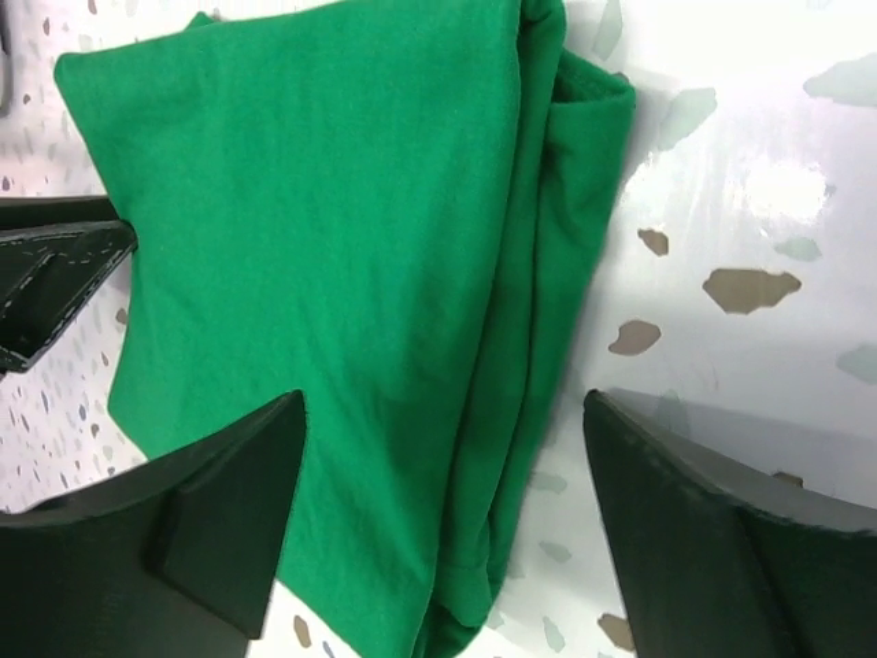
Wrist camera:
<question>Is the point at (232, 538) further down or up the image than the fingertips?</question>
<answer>The point at (232, 538) is further down in the image.</answer>
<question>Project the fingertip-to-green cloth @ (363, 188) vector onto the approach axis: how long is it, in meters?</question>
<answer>It's 0.051 m.</answer>
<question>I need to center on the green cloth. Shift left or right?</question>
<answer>From what I can see, left.</answer>
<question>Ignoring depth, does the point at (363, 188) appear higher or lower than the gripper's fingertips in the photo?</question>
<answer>The point at (363, 188) is higher in the photo.</answer>
